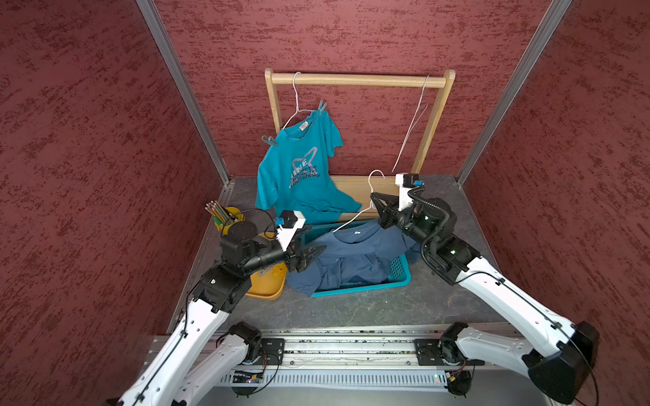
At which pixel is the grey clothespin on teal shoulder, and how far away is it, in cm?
(270, 140), 71.1 cm
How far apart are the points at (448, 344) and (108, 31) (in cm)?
118.8
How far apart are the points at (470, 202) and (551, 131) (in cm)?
49.6
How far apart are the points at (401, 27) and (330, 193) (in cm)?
67.1
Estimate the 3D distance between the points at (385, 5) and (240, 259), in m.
0.797
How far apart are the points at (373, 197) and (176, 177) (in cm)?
70.9
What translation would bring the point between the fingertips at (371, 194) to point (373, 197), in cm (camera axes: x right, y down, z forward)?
0.4, 0.9, -1.0
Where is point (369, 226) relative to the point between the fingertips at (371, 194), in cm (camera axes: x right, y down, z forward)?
0.2, 9.4, 4.1
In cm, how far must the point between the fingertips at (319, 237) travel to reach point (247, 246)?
19.8
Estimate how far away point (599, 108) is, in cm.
61.8
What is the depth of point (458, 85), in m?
0.907
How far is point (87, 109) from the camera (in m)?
0.557
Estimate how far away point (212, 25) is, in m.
0.756
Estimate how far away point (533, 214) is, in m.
0.824
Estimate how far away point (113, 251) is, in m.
0.625
